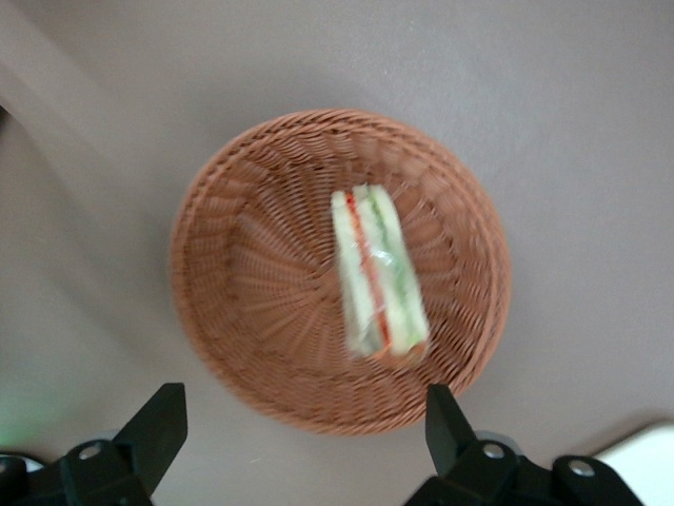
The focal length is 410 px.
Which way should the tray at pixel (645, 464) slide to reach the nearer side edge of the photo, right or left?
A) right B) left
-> A)
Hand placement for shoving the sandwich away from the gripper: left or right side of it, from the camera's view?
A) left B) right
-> A)
